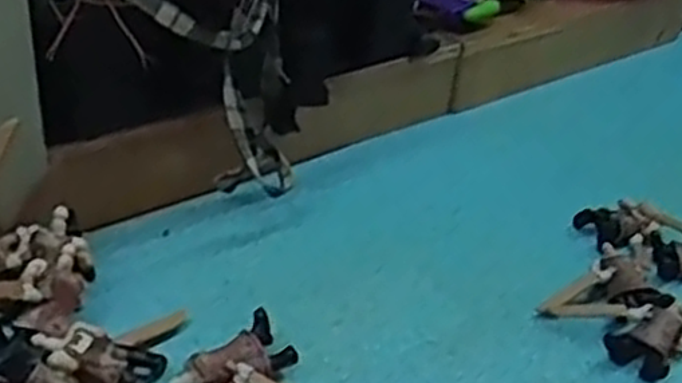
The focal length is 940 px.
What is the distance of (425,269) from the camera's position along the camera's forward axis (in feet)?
1.886

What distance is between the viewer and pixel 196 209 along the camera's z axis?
2.007 feet

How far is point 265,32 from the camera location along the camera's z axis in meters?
0.555

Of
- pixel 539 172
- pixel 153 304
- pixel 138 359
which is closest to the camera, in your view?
pixel 138 359

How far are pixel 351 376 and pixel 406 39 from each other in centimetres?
29.5

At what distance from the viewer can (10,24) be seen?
473 mm

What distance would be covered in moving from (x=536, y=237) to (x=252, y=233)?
189mm

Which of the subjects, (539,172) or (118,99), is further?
(539,172)

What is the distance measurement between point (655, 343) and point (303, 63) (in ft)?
0.880

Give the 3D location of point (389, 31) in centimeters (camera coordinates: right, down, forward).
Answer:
(3.4, -11.1, 66.4)

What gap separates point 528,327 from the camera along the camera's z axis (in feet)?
1.764

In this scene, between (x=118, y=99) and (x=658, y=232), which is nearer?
(x=118, y=99)

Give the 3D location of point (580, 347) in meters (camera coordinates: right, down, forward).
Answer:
(0.138, 0.090, 0.525)

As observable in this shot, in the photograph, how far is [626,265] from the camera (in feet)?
1.848

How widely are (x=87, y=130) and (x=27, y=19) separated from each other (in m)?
0.092

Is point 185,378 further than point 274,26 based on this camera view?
No

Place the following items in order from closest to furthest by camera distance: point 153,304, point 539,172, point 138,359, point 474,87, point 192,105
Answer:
point 138,359 → point 153,304 → point 192,105 → point 539,172 → point 474,87

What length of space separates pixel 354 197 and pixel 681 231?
22.2cm

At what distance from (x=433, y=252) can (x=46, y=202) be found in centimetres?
22.9

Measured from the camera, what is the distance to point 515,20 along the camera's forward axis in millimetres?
810

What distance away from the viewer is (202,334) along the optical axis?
19.85 inches

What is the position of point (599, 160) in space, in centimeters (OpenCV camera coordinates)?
(21.0, -2.6, 74.8)

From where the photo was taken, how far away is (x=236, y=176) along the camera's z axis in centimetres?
60.6
